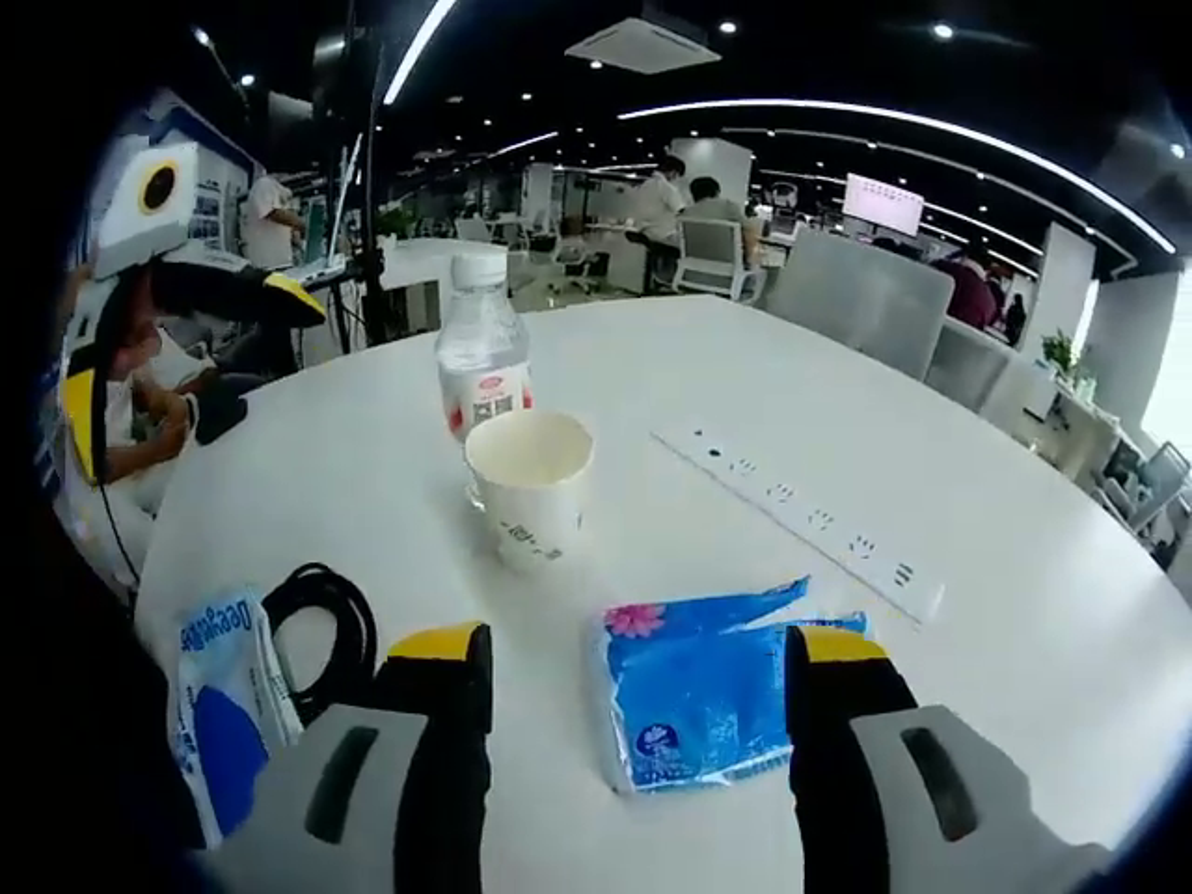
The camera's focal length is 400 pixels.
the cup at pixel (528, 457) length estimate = 9 cm
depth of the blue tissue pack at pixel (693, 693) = 16 cm
